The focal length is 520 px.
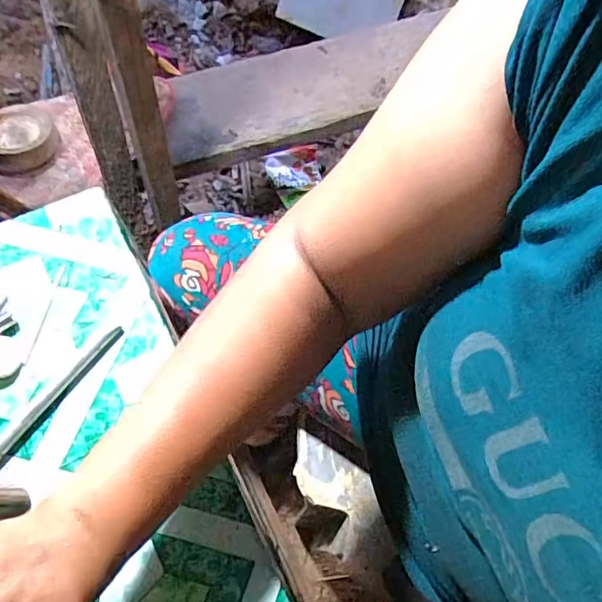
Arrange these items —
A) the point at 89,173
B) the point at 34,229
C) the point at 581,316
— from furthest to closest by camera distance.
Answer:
1. the point at 89,173
2. the point at 34,229
3. the point at 581,316

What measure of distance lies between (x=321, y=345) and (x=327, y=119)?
0.644 m

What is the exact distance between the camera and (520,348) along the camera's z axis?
224mm

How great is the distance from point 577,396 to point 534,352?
24 mm

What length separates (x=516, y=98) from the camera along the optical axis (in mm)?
197

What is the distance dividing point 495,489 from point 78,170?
2.548 ft

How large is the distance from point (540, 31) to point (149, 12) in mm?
1182

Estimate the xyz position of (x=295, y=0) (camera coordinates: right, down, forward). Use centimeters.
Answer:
(-1.1, -62.3, 111.6)

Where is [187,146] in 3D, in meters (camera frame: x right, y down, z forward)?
(-0.178, -0.241, 0.834)

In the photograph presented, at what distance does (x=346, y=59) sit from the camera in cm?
92.9

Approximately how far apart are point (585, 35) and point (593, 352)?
110 mm

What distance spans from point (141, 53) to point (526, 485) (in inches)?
23.09

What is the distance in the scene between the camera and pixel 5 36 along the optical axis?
1182mm

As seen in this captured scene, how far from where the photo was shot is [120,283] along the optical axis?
43.3 centimetres

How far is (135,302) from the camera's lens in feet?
1.405

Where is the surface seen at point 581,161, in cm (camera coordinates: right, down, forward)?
(9.9, -4.9, 18.4)

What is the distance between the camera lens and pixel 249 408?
0.308m

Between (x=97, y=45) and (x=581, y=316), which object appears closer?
(x=581, y=316)

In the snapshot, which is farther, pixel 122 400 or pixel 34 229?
pixel 34 229

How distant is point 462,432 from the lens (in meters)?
0.256

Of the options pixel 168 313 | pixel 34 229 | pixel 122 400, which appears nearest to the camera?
pixel 122 400

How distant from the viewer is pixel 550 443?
8.58 inches
